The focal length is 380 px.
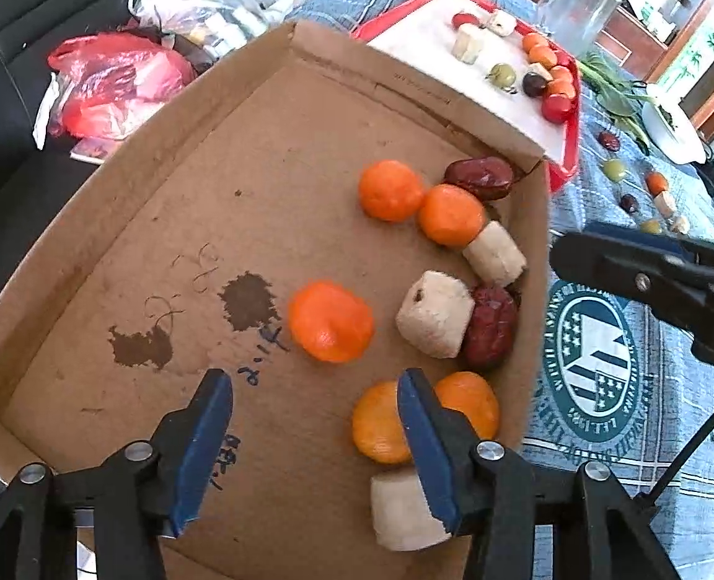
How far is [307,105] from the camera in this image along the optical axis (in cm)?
22.5

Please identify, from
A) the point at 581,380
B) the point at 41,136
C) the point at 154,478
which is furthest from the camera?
the point at 41,136

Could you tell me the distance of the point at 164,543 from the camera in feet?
0.367

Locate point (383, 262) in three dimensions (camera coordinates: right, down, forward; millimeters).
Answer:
(13, -14, 194)

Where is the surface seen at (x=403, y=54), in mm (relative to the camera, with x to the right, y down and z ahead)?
(47, -212, 297)

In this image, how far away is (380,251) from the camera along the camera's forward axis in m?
0.196

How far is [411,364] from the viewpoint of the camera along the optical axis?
177 mm

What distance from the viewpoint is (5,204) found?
1.470 ft

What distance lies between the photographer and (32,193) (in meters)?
0.471

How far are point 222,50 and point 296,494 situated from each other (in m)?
0.759

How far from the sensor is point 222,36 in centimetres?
59.0

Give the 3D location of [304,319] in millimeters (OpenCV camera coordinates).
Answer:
(-19, 11, 140)

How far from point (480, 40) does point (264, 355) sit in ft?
1.134

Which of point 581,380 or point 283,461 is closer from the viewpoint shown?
point 283,461

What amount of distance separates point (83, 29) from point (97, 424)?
84.0 cm

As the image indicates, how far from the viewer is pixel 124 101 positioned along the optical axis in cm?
48.4

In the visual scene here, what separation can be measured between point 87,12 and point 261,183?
0.795m

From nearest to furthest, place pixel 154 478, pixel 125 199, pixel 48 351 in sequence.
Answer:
pixel 154 478 → pixel 48 351 → pixel 125 199

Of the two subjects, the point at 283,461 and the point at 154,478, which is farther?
the point at 283,461

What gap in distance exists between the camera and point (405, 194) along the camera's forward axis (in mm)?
188

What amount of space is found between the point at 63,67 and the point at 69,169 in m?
0.186

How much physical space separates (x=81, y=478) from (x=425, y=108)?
274mm
